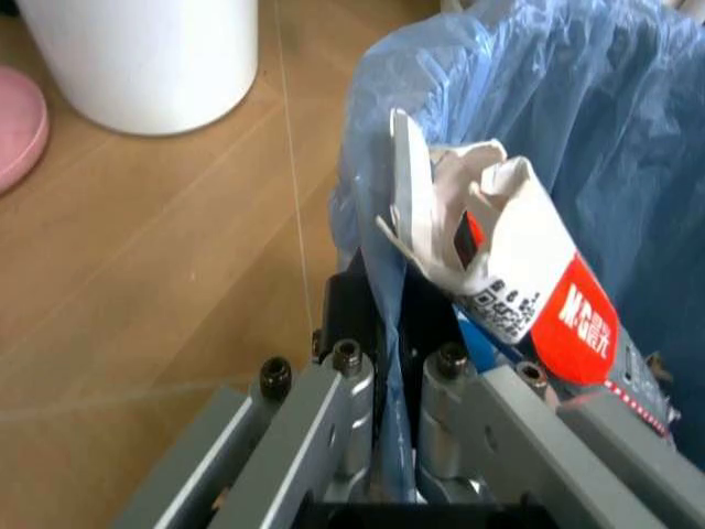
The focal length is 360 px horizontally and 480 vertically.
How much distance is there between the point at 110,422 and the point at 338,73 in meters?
0.569

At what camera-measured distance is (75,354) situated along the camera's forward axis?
0.407 metres

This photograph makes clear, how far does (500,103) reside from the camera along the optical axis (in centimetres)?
15.8

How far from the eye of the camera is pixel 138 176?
515 mm

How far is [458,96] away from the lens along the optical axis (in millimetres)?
128

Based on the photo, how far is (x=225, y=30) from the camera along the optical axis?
500mm

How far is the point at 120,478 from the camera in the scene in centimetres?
36.6

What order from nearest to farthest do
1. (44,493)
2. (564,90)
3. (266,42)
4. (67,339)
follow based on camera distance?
1. (564,90)
2. (44,493)
3. (67,339)
4. (266,42)

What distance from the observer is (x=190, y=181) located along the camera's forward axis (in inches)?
20.90

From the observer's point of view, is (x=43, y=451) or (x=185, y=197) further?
(x=185, y=197)

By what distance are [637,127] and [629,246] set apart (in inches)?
2.08

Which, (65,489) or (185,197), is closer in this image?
(65,489)

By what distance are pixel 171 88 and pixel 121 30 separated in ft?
0.266

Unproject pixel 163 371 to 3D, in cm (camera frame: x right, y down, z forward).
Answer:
(-21.8, 9.2, 41.6)

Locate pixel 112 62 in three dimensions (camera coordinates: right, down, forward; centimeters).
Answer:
(-29.8, -19.2, 44.4)

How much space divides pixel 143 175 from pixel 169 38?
0.155 metres

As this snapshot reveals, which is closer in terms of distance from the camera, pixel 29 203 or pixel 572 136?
pixel 572 136

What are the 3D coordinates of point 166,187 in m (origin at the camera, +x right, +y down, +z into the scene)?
(-0.267, -0.086, 0.518)

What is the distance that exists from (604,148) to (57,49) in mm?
572

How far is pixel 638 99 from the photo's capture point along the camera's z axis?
163mm

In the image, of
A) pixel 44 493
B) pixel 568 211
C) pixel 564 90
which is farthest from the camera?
pixel 44 493

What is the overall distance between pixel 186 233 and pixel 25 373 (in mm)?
207

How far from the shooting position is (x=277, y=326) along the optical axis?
462mm
